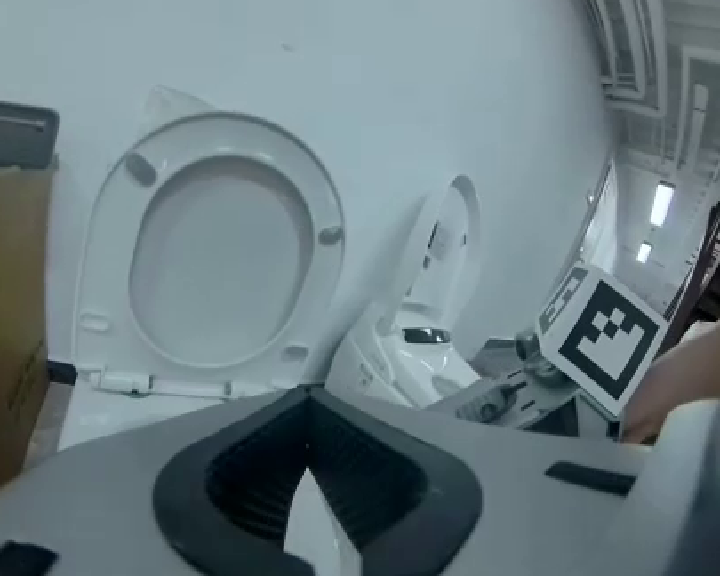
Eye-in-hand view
Prompt: Please tell me the depth of the spot at 198,344 as seen from the camera.
Response: 34.6 centimetres

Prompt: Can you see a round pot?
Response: no

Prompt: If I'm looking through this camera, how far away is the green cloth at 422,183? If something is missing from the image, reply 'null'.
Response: null

